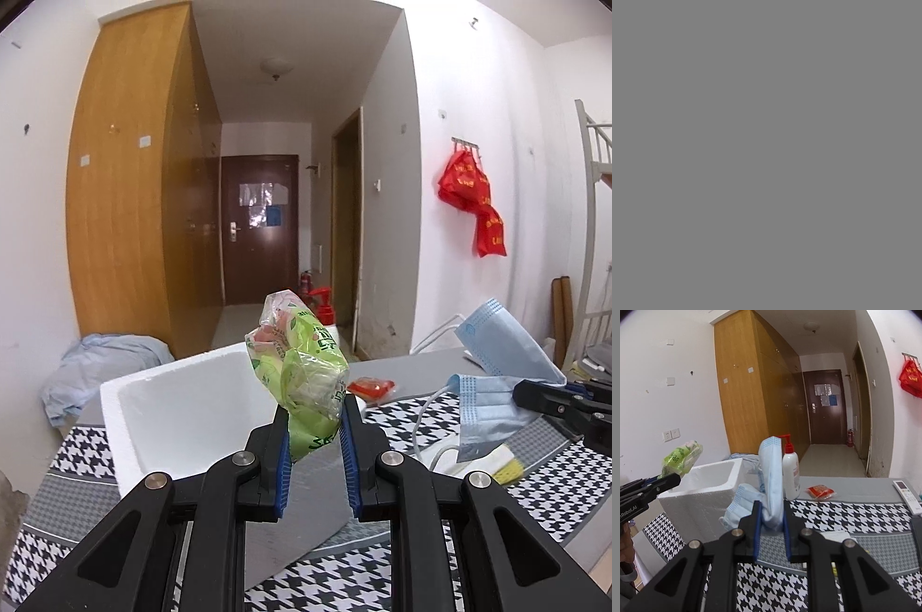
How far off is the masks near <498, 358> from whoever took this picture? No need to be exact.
roughly 17 cm
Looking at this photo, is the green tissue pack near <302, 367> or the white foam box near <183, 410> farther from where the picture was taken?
the white foam box
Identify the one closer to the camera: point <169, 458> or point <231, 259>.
point <169, 458>
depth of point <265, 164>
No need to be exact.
roughly 356 cm
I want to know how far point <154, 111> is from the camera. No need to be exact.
roughly 105 cm
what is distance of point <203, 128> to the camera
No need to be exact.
roughly 205 cm
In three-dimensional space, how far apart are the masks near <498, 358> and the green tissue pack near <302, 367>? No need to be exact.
roughly 15 cm
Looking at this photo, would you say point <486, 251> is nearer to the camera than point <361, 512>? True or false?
false
